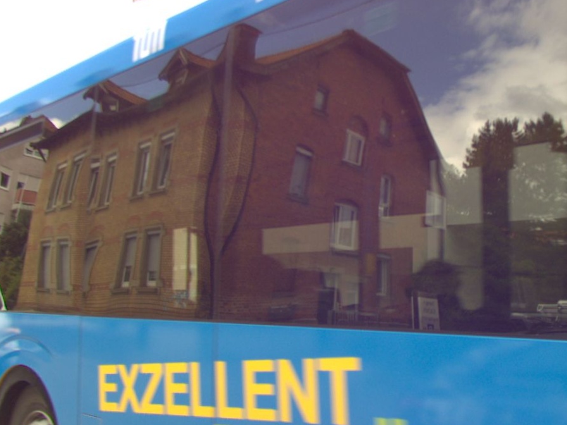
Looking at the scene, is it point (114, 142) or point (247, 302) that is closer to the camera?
point (247, 302)

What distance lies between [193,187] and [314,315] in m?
1.59

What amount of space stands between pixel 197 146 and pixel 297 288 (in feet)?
3.00

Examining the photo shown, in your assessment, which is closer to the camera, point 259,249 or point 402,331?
point 259,249

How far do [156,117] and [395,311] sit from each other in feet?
6.01

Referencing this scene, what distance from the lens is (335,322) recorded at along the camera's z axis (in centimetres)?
436

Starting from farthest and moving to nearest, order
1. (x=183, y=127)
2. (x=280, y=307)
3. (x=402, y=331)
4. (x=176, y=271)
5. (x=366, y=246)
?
(x=402, y=331)
(x=280, y=307)
(x=176, y=271)
(x=183, y=127)
(x=366, y=246)

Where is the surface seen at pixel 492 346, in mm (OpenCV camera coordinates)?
(1290, 802, 3744)

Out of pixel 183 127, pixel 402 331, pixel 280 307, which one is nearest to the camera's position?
pixel 183 127

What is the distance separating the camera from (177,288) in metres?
3.20

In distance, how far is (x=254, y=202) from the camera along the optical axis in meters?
3.55

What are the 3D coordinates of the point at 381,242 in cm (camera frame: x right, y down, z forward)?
(32, 10, 204)

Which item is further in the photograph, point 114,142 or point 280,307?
point 114,142

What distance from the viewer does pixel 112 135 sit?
4357 mm

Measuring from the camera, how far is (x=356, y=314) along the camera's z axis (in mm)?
4177

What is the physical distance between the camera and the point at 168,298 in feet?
10.6

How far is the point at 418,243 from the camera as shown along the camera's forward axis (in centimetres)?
198

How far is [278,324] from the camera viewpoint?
11.4ft

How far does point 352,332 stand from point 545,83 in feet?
7.29

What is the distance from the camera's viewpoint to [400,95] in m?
2.08

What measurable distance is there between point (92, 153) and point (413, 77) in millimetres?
2698

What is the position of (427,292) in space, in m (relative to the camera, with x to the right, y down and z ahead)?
(0.49, 0.26, 2.09)

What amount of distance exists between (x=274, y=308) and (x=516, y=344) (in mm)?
1509
